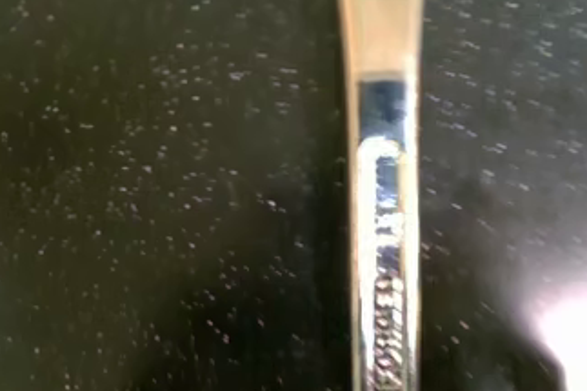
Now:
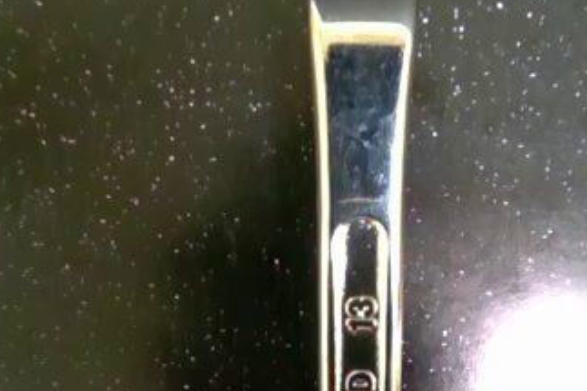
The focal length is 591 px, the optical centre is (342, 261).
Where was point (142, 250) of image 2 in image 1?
[157, 209]
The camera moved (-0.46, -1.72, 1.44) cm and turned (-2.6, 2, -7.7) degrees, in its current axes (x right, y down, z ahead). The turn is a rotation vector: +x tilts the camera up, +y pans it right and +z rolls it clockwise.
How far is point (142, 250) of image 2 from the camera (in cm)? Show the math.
Same point in image 1: (157, 209)
Lens distortion: small
Without the rotation = (157, 209) rotated by (2.6, -2, 7.7) degrees = (144, 155)
Parallax in y = 155 - 250 = -95 px
Pixels from centre = 155 - 261 = -106 px
Depth = (focal length × move down - pixels from centre × move ahead) / parallax = (591 × (-1.72) - (-106) × 1.44) / (-95) = (-1016.52 - (-152.64)) / (-95) = -863.88 / (-95) = 9.1 cm
